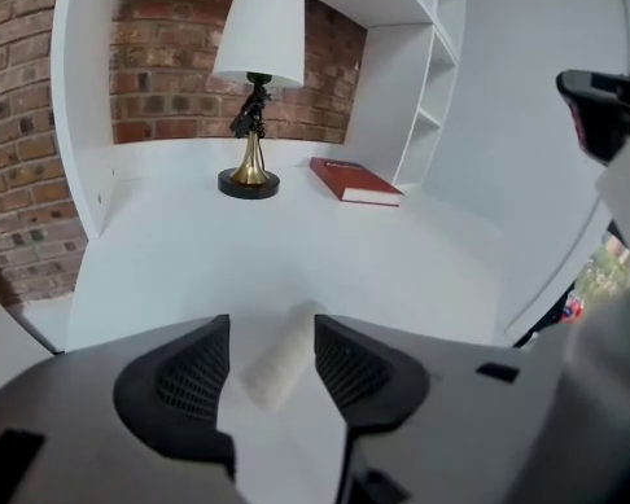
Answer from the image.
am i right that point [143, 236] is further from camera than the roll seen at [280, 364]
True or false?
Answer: true
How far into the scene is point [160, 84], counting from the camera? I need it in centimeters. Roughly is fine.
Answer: ~26 centimeters
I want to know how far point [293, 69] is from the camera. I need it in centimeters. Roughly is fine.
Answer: ~21 centimeters
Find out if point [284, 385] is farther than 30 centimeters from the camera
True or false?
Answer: false
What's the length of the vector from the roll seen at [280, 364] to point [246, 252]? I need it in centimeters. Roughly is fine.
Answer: ~14 centimeters
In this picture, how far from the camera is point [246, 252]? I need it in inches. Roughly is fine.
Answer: ~9 inches
